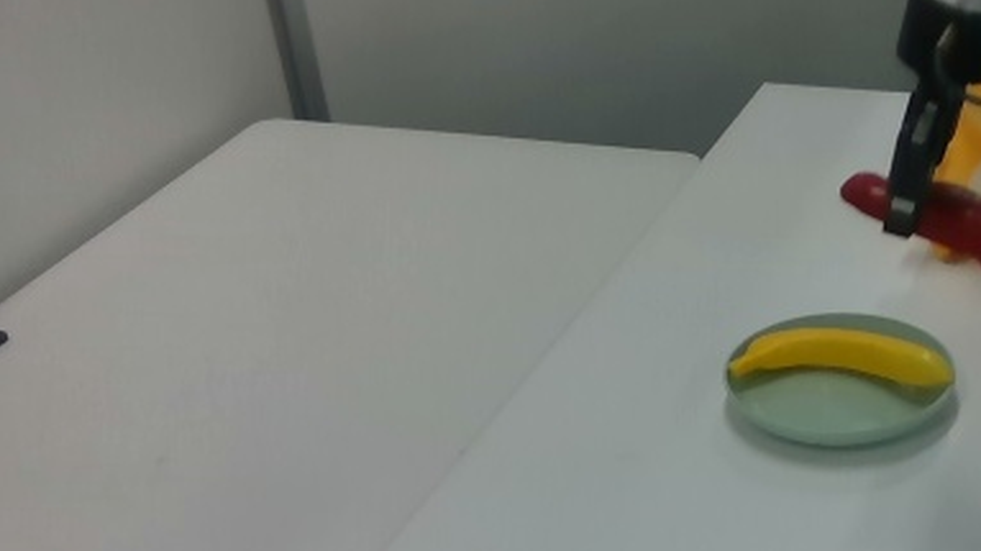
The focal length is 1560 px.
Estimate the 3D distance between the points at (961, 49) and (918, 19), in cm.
3.6
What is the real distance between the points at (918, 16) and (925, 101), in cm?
5.6
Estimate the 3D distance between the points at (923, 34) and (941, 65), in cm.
2.3
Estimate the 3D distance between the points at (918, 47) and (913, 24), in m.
0.016
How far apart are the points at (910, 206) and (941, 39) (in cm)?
12.8
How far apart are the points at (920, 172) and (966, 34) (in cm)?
9.6
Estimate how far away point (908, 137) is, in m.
1.054
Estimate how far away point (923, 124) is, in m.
1.059
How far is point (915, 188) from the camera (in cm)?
109.4
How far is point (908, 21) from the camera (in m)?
1.052
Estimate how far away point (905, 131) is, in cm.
105.4
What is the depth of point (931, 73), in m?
1.051
